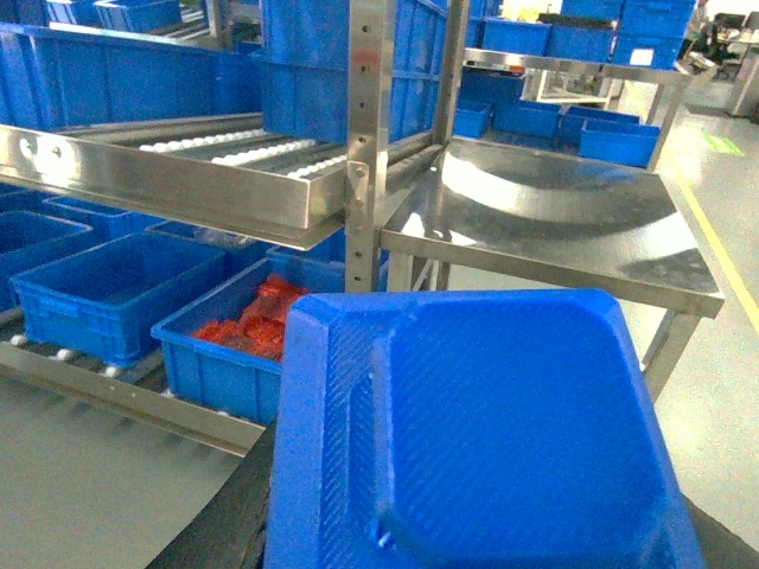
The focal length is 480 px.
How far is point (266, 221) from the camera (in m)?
0.71
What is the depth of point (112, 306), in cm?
106.8
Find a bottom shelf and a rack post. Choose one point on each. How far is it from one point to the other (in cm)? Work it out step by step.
Bottom shelf: pixel (131, 396), depth ≈ 107.0 cm
Rack post: pixel (364, 144), depth ≈ 73.1 cm
Difference in the image plane ≈ 70.9 cm
Depth difference = 107.0 - 73.1 = 33.9 cm
Straight-line distance = √(difference in the image plane² + depth difference²) = √(70.9² + 33.9²) = 78.6 cm
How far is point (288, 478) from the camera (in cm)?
7.1
